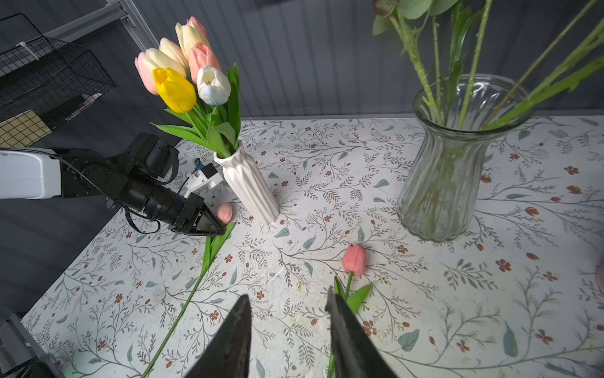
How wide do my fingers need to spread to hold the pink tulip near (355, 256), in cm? 3.4 centimeters
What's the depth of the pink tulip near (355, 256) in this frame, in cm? 33.1 centimeters
